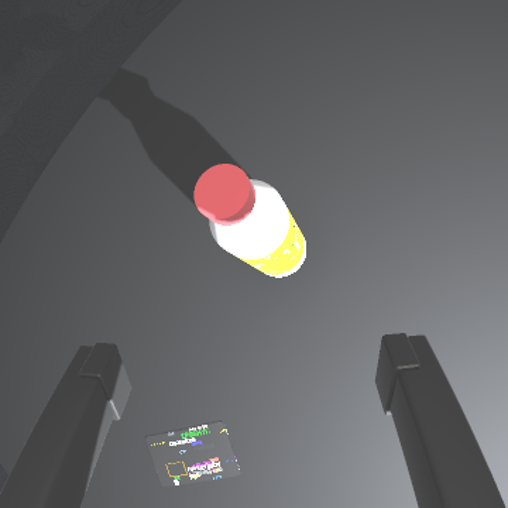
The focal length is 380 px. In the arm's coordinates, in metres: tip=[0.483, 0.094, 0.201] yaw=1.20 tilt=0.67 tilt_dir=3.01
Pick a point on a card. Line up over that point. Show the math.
Card: pixel (194, 455)
Spot straight below the gripper: (316, 340)
Gap right in the image ≈ -0.116 m
Gap up in the image ≈ -0.106 m
Image right, in the arm's axes = (cos(yaw), sin(yaw)) = (cos(1.20), sin(1.20)) = (0.362, 0.932)
Image up, in the arm's axes = (-sin(yaw), cos(yaw)) = (-0.932, 0.362)
Move = gap right × image right + gap up × image up = -0.116 × (0.362, 0.932) + (-0.106) × (-0.932, 0.362) = (0.057, -0.146) m
New position = tip + move = (0.483, 0.094) + (0.057, -0.146) = (0.540, -0.052) m
Length of the move = √(0.057² + (-0.146)²) = 0.157 m
Lined up before the move (within 0.02 m)? 0.157 ≥ 0.02, so no
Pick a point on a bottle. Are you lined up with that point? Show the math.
Bottle: pixel (250, 220)
Spot straight below the gripper: (316, 340)
Gap right in the image ≈ -0.018 m
Gap up in the image ≈ 0.069 m
Image right, in the arm's axes = (cos(yaw), sin(yaw)) = (cos(1.20), sin(1.20)) = (0.362, 0.932)
Image up, in the arm's axes = (-sin(yaw), cos(yaw)) = (-0.932, 0.362)
Move = gap right × image right + gap up × image up = -0.018 × (0.362, 0.932) + 0.069 × (-0.932, 0.362) = (-0.071, 0.008) m
New position = tip + move = (0.483, 0.094) + (-0.071, 0.008) = (0.412, 0.102) m
Length of the move = √((-0.071)² + 0.008²) = 0.071 m
Lined up (within 0.02 m)? 0.071 ≥ 0.02, so no
